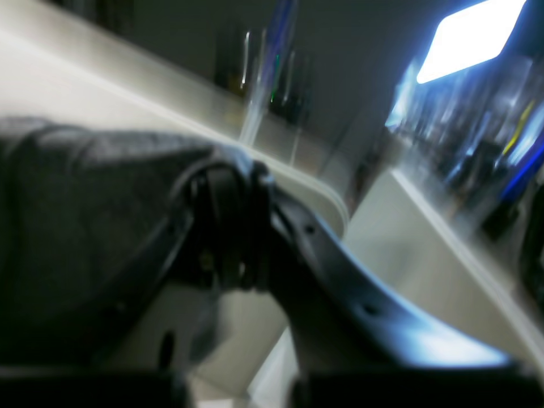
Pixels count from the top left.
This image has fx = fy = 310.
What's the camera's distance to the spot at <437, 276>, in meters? 0.38 m.
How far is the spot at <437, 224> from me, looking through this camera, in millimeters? 417 mm.
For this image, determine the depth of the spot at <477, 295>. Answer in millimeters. 322 mm.
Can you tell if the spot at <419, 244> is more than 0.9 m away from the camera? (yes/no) No.
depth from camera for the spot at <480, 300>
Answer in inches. 13 in.
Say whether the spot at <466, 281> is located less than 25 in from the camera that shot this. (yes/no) Yes.
